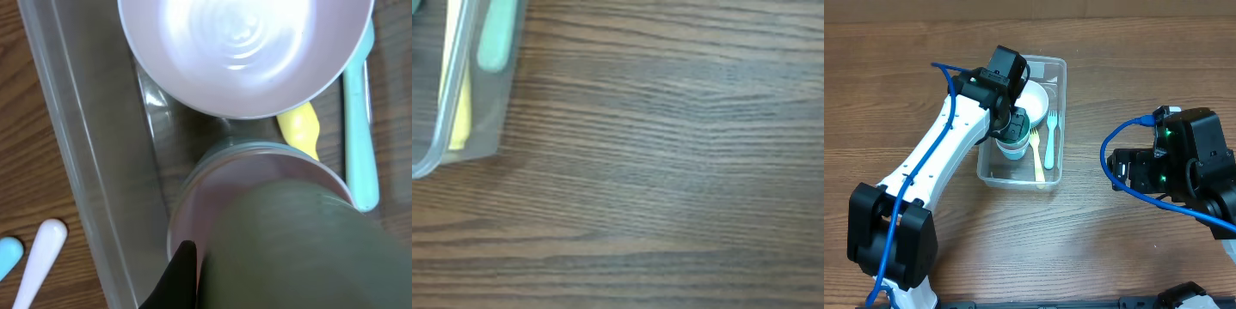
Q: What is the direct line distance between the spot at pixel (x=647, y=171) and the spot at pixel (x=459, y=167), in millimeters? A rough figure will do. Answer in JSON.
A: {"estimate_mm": 124}
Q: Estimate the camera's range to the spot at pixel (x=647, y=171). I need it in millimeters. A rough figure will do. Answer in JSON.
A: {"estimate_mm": 345}
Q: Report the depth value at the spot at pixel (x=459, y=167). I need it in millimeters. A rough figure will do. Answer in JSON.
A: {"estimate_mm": 370}
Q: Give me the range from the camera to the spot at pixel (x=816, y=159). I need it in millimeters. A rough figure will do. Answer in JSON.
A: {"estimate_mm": 326}
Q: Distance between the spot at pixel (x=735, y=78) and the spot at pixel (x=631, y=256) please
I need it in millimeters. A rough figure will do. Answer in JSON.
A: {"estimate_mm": 123}
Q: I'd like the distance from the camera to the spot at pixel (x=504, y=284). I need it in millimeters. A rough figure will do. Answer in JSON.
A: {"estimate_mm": 363}
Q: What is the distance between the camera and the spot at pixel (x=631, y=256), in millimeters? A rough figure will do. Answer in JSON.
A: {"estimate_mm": 347}
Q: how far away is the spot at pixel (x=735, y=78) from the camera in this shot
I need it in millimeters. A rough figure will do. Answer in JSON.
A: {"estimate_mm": 335}
